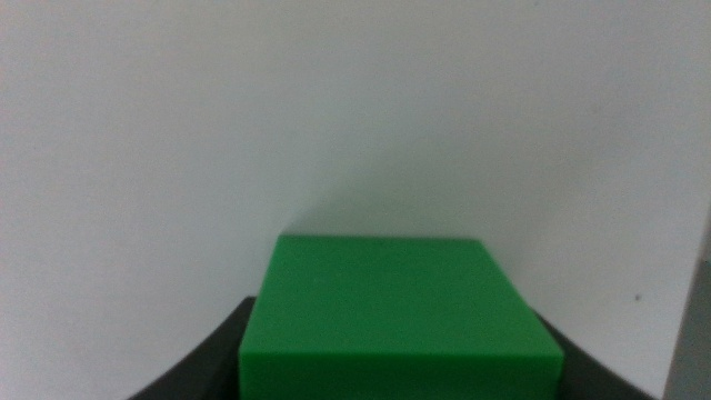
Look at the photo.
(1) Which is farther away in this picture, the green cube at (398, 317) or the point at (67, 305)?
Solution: The point at (67, 305)
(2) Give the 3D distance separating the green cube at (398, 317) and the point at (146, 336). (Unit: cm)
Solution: Around 6.9 cm
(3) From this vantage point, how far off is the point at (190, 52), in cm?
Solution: Around 10.8 cm
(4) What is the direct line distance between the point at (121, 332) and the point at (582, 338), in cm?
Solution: Around 11.7 cm
